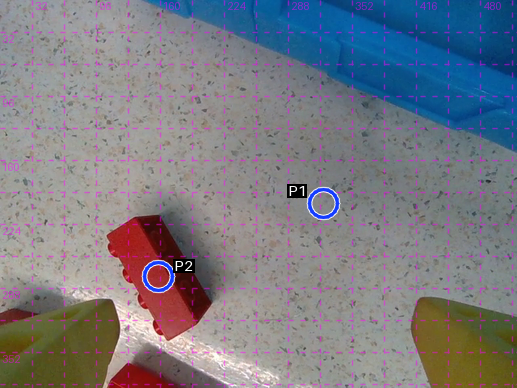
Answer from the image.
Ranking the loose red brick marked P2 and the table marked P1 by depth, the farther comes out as the table.
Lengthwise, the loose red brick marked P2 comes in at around 6.3 centimeters.
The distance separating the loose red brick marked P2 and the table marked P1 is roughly 10.0 centimeters.
